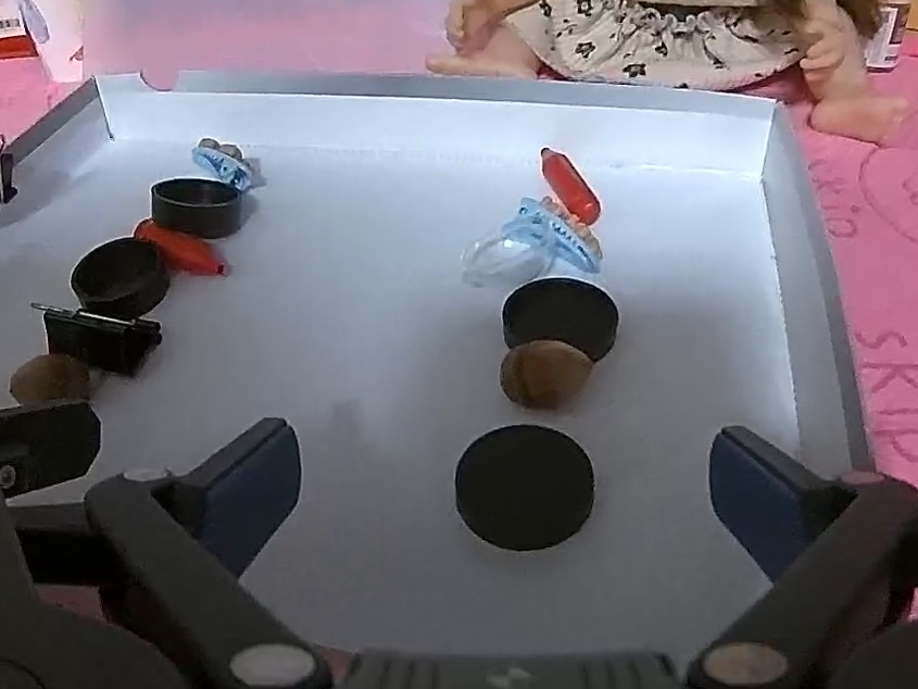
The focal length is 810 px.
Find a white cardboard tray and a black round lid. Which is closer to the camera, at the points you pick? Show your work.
White cardboard tray: pixel (343, 323), depth ≈ 24.4 cm
Black round lid: pixel (524, 479), depth ≈ 19.0 cm
Compare the depths: 19.0 < 24.4
Closer: black round lid
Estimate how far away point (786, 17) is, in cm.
34.6
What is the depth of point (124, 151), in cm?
33.6
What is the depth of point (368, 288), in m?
0.258
